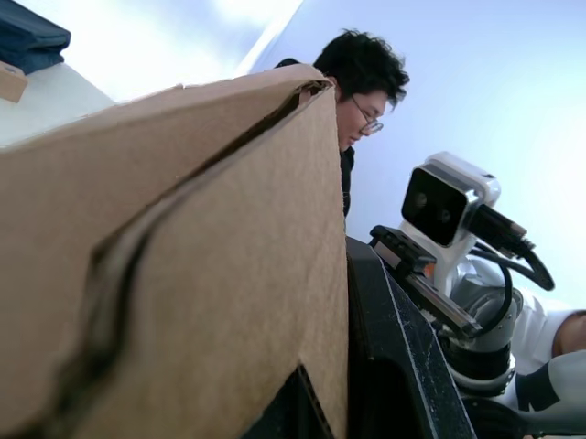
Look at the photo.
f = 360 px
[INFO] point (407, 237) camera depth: 8.7 inches.
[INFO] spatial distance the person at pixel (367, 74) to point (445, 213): 30.1 inches.
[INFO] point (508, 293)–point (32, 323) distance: 12.6 inches.
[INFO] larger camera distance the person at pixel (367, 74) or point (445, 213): The person at pixel (367, 74).
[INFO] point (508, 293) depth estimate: 11.3 inches.
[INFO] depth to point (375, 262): 2.9 inches.
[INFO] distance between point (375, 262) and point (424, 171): 6.2 inches.
